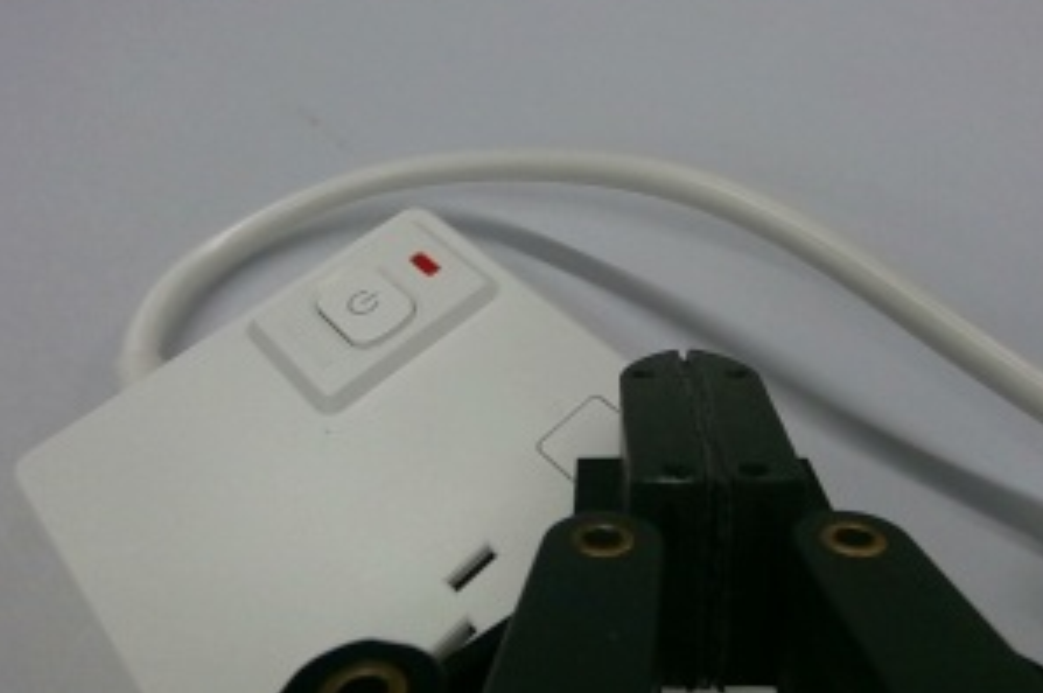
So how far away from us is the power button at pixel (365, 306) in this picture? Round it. That's 5 inches.
